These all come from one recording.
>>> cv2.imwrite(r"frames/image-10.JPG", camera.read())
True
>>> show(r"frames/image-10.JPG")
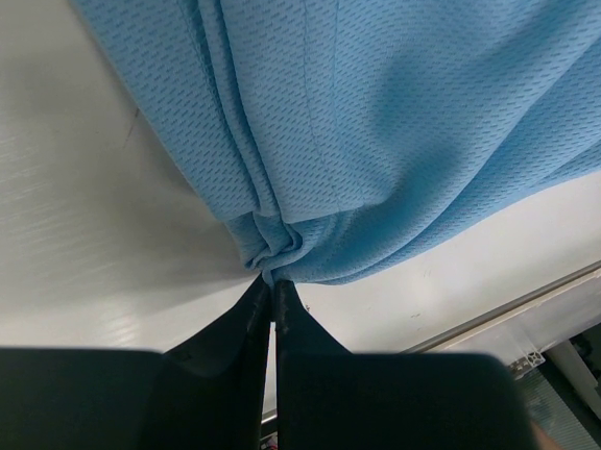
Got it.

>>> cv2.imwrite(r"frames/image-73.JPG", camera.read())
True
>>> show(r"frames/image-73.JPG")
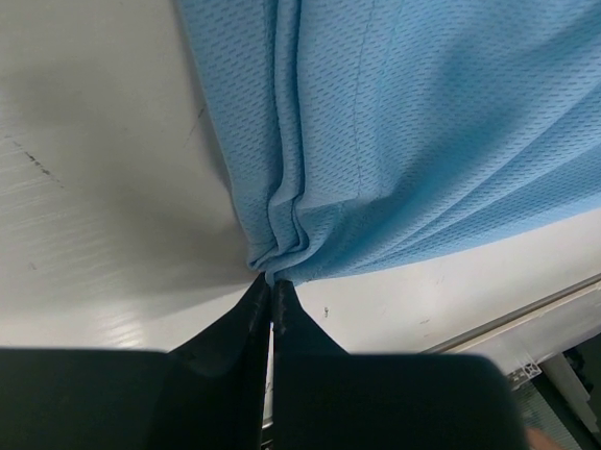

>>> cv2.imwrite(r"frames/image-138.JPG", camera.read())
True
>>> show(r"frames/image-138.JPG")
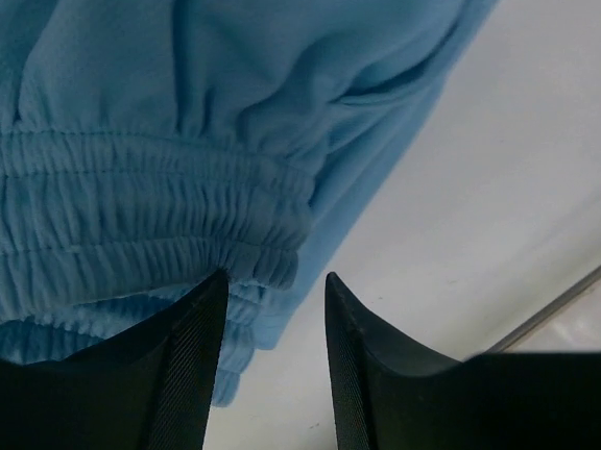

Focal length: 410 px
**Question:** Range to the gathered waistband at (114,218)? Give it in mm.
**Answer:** 112

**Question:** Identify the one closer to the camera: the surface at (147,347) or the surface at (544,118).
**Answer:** surface at (147,347)

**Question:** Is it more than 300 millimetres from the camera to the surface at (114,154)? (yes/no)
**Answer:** no

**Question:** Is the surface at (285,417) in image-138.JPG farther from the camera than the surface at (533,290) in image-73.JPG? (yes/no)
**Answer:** no

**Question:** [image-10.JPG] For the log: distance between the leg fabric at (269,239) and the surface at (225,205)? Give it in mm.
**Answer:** 24

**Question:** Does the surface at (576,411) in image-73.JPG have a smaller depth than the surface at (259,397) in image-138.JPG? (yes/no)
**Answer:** no

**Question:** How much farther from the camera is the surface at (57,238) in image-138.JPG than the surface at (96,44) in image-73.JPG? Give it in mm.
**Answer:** 36

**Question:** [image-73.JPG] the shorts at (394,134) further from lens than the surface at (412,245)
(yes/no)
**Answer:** no

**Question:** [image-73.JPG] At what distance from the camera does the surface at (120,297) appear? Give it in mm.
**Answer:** 127

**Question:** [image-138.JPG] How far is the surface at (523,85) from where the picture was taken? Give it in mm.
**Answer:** 206

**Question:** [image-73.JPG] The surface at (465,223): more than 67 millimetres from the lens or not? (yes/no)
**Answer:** yes

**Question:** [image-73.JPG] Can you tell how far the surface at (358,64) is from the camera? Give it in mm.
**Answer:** 92

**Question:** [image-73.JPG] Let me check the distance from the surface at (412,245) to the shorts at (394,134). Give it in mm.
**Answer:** 51

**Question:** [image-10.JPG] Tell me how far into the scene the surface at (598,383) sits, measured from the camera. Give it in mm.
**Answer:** 3121

